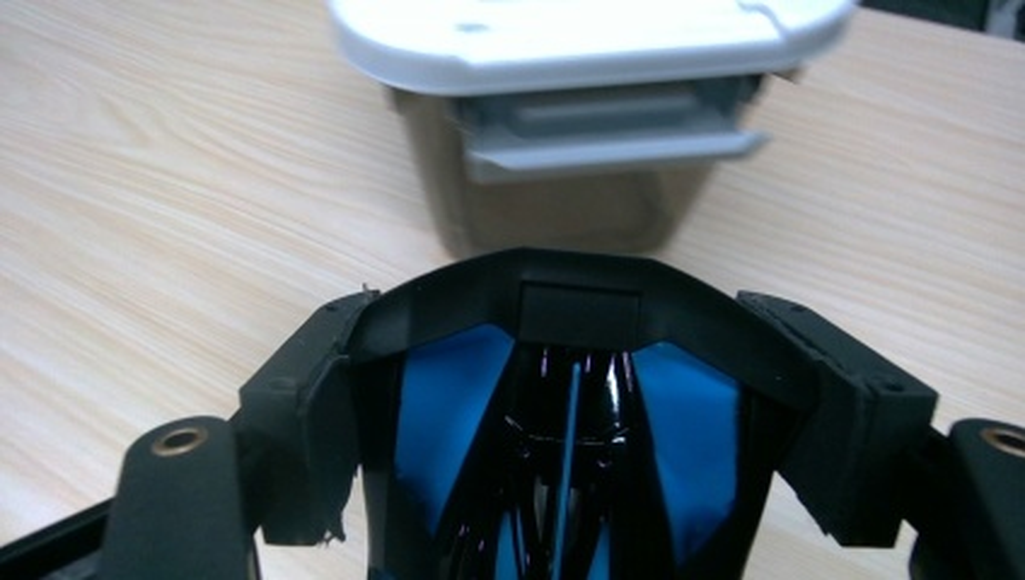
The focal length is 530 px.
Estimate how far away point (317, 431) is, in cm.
6.4
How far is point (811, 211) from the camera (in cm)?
27.6
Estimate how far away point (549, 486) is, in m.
0.074
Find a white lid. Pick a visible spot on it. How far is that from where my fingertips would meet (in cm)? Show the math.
Where the fingertips would meet: at (552, 330), depth ≈ 11.2 cm
White lid: at (438, 47), depth ≈ 14.1 cm
Forward = object depth − fingertip depth = 14.1 − 11.2 = 2.9 cm
Right of the fingertips ≈ -2.8 cm
Down from the fingertips ≈ -7.4 cm
Straight-line distance = √(forward² + right² + down²) = √(2.9² + (-2.8)² + (-7.4)²) = 8.4 cm
